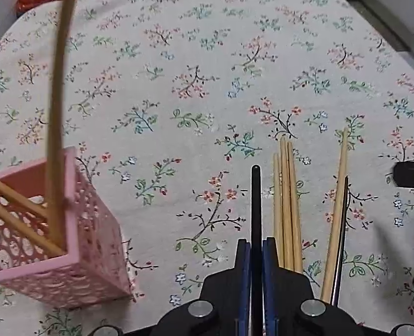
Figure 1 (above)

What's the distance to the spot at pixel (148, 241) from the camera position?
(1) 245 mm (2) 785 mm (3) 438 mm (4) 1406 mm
1

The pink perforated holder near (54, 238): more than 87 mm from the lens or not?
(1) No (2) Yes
2

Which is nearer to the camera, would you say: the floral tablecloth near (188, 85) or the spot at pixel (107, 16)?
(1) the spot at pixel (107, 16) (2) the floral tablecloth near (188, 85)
2

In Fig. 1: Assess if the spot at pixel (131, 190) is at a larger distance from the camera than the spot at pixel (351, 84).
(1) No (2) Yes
1

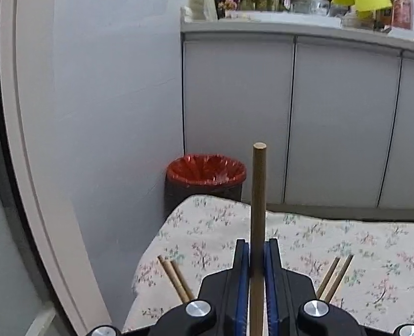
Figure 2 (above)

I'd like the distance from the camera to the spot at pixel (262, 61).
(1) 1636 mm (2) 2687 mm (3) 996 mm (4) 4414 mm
3

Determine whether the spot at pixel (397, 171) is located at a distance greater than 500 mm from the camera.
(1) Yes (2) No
1

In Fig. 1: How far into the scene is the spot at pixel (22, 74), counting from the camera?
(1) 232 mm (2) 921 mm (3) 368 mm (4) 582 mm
3

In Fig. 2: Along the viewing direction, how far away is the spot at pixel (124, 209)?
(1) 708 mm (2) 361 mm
1

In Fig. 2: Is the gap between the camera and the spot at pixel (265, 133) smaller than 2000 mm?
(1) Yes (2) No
1

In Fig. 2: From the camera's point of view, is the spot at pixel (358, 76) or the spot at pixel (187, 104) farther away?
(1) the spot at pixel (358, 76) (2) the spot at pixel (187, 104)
2

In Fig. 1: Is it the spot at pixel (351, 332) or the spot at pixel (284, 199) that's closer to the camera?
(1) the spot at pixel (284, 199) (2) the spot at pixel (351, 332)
2

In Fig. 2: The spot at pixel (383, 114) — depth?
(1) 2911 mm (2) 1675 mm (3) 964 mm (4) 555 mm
3

